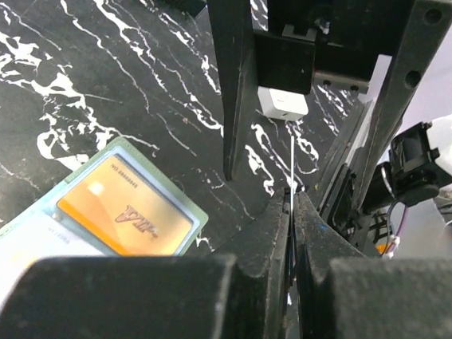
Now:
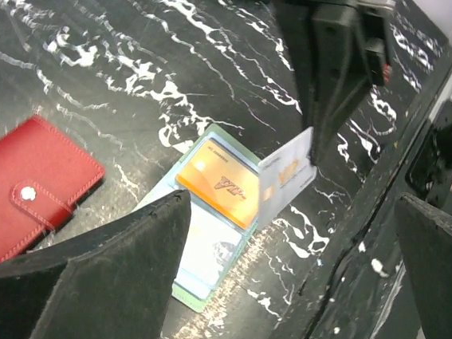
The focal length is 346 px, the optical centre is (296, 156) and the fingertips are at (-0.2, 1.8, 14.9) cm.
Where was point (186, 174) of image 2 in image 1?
[74, 199]
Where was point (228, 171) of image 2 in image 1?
[136, 199]
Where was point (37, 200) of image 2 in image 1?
out of view
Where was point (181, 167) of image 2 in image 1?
[67, 189]
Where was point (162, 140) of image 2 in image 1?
[41, 149]
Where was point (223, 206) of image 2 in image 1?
[124, 246]
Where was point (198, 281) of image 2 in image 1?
out of view
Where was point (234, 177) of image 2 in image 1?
[144, 208]
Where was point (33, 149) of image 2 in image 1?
out of view
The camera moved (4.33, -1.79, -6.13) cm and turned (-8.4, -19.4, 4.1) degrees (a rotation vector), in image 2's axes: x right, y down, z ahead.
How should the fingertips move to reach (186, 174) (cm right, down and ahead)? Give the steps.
Match in image 1: (74, 199)
Lens distortion: small
Without the rotation = (74, 199) rotated by (8.4, 19.4, -4.1) degrees = (217, 155)
Parallax in x = 217 - 186 = 31 px
Pixels from centre = 217 - 296 = -79 px
Depth = (focal length × move right - pixels from centre × move ahead) / parallax = (346 × 4.33 - (-79) × (-6.13)) / 31 = (1498.18 - 484.27) / 31 = 1013.91 / 31 = 32.7 cm
Right of the camera = (x - centre x) × depth / focal length = (186 - 296) × 32.7 / 346 = -10.4 cm
Down from the camera = (y - centre y) × depth / focal length = (174 - 156) × 32.7 / 346 = 1.7 cm
From the fingertips = (right, down, depth) - fingertips = (-10.4, 1.7, 32.7) - (-0.2, 1.8, 14.9) = (-10.2, -0.1, 17.8) cm
If I closed now, would that point be between the fingertips? no
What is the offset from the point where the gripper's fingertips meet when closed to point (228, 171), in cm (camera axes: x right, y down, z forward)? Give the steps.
Match in image 1: (136, 199)
Lens distortion: small
Without the rotation = (136, 199) rotated by (8.4, 19.4, -4.1) degrees = (265, 152)
Parallax in x = 265 - 228 = 37 px
Pixels from centre = 265 - 296 = -31 px
Depth = (focal length × move right - pixels from centre × move ahead) / parallax = (346 × 4.33 - (-31) × (-6.13)) / 37 = (1498.18 - 190.03) / 37 = 1308.15 / 37 = 35.4 cm
Right of the camera = (x - centre x) × depth / focal length = (228 - 296) × 35.4 / 346 = -7.0 cm
Down from the camera = (y - centre y) × depth / focal length = (171 - 156) × 35.4 / 346 = 1.5 cm
From the fingertips = (right, down, depth) - fingertips = (-7.0, 1.5, 35.4) - (-0.2, 1.8, 14.9) = (-6.8, -0.3, 20.5) cm
If I closed now, would that point be between the fingertips? no
